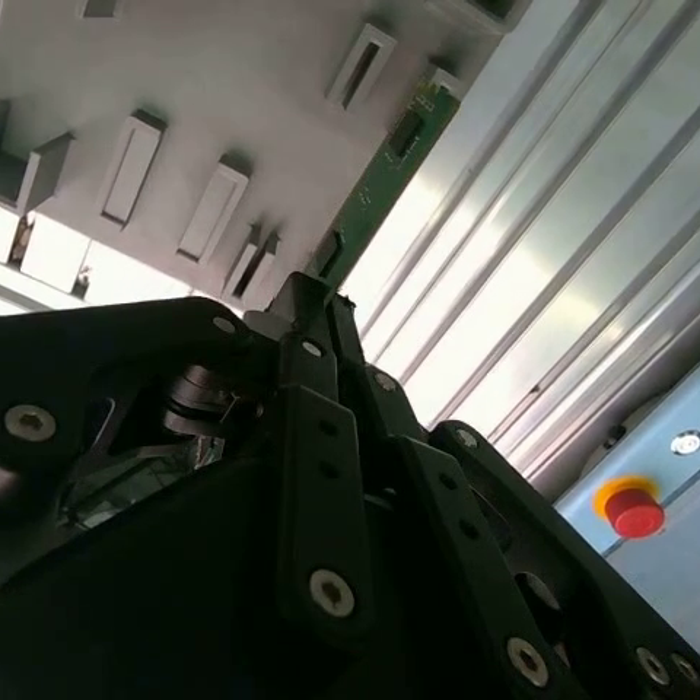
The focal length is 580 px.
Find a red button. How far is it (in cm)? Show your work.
Position in the image: (635, 514)
Opposite edges: (635, 489), (635, 537)
Apparent size = 537 - 489 = 48 px
Real size ~ 2.8 cm
Distance = focal length * real size / apparent size = 580 * 2.8 / 48 = 33.8 cm
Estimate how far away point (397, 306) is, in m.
0.337
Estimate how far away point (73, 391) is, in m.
0.080
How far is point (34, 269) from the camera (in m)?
0.335
